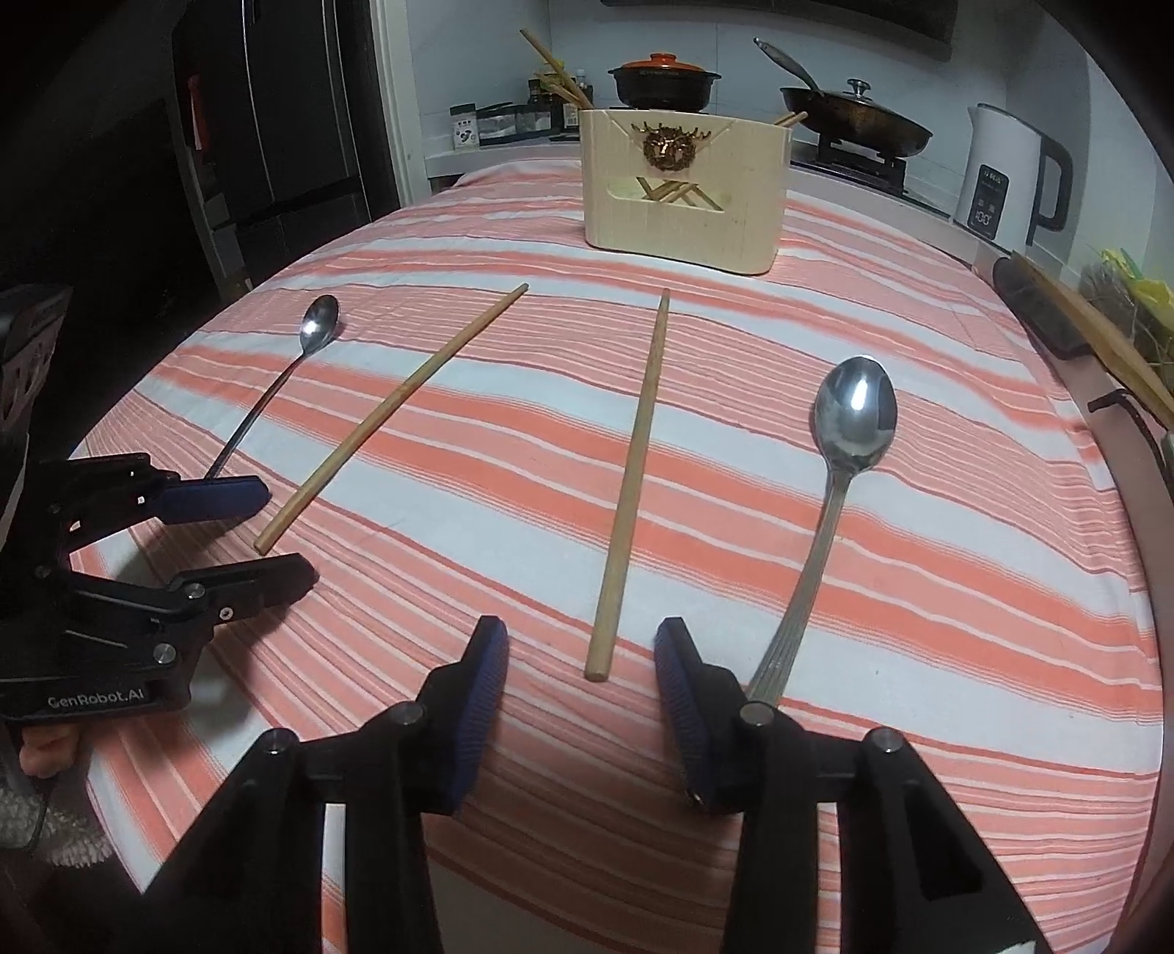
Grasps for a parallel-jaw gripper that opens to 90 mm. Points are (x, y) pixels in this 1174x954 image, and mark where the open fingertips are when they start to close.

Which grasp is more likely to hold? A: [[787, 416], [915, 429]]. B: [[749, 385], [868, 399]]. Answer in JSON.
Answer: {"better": "A", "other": "finger_hits_object"}

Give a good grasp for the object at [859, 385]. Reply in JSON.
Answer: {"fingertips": [[792, 408], [908, 428]]}

